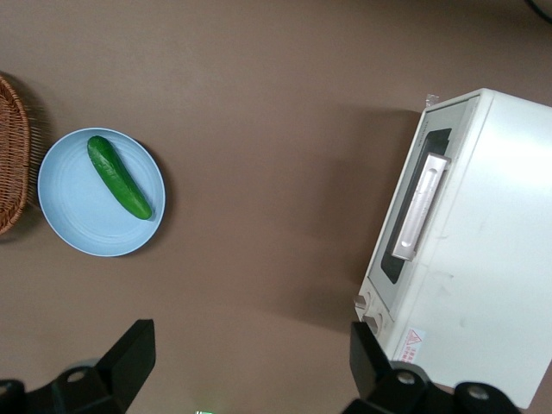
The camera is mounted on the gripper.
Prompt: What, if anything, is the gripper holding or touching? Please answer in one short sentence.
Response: The gripper is not holding anything.

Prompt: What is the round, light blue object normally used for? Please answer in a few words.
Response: Serving or holding food

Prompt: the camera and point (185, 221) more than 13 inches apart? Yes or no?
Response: yes

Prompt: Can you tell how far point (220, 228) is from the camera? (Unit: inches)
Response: ~24.0 inches

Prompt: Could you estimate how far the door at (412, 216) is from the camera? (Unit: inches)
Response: ~15.9 inches

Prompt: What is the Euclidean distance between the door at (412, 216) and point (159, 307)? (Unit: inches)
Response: ~19.4 inches

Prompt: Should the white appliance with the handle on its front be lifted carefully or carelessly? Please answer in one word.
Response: Carefully

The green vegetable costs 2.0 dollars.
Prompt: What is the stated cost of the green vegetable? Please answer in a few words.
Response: 2.0 dollars

